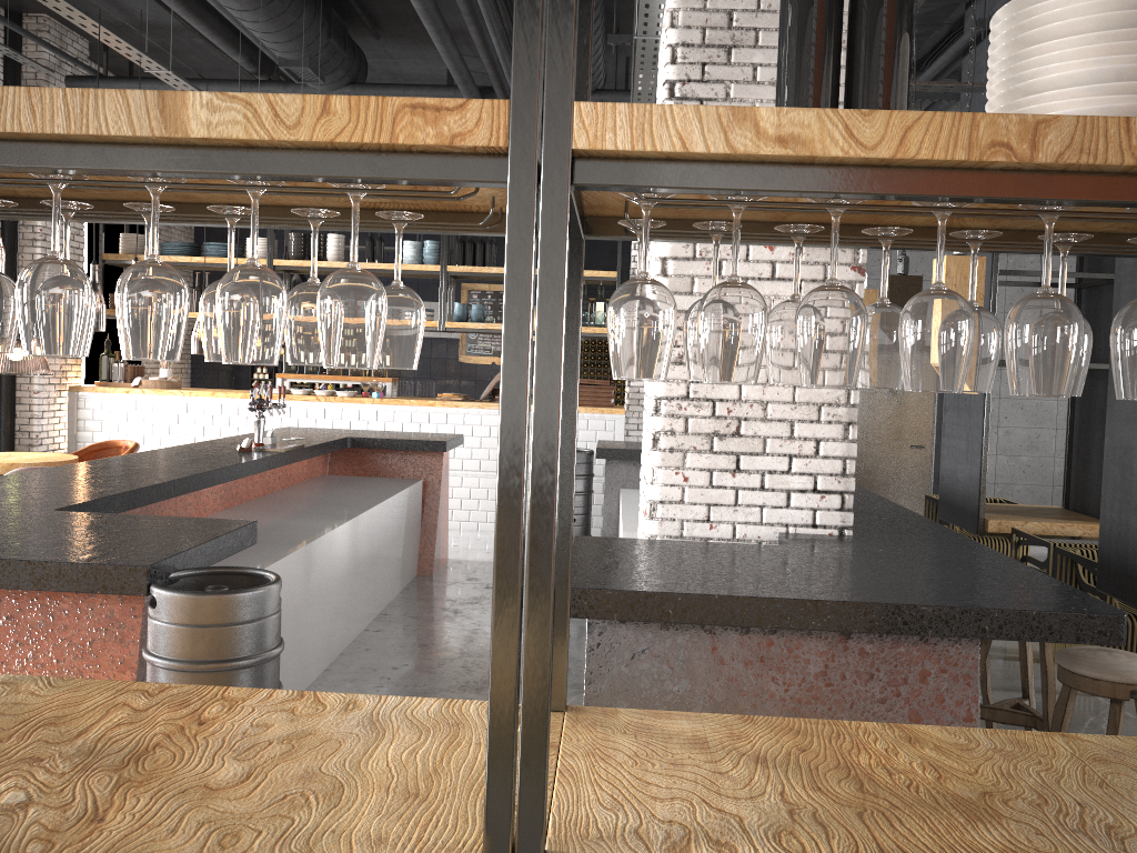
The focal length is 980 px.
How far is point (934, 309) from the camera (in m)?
1.333
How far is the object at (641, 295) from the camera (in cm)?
140.3
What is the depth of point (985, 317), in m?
1.613
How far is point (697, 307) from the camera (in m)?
1.633
